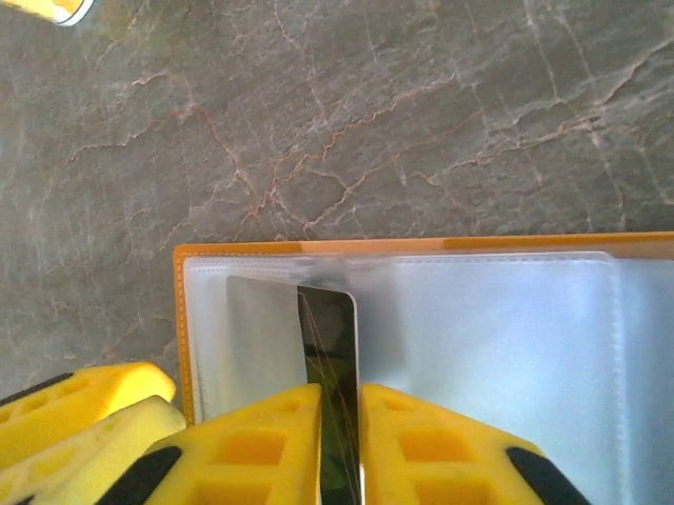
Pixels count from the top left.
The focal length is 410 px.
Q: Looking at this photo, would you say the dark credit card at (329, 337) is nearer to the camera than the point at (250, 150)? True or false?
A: True.
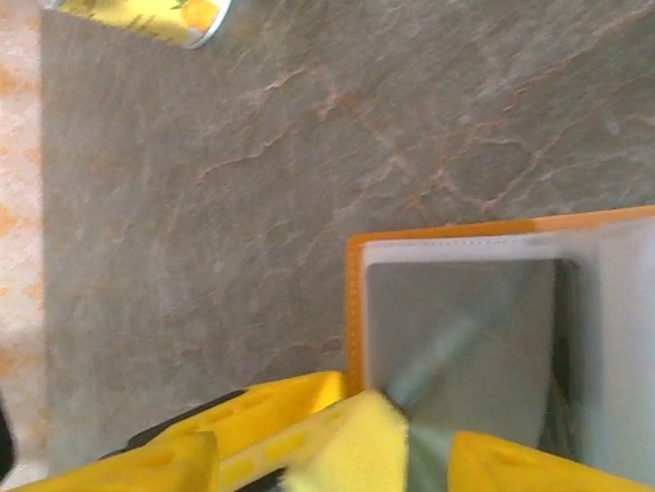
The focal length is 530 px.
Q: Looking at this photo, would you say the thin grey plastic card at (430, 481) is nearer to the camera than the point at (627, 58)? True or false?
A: False.
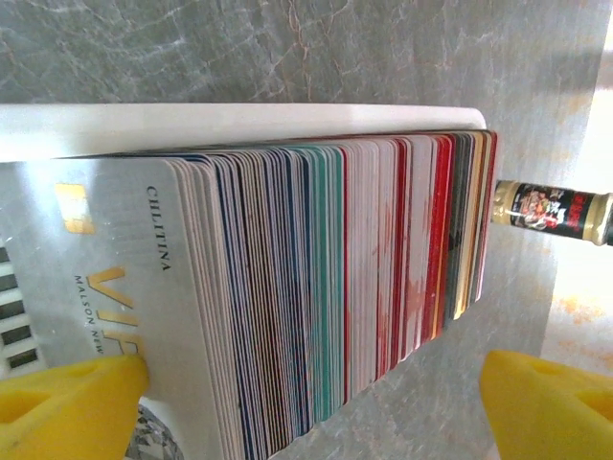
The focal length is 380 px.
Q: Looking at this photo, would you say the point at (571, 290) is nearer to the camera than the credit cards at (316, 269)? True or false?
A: False.
